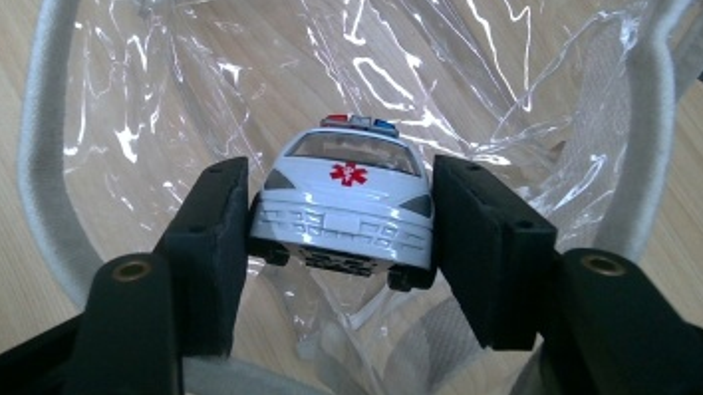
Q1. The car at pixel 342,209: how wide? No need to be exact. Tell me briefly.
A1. The car at pixel 342,209 has a width of 0.04 m.

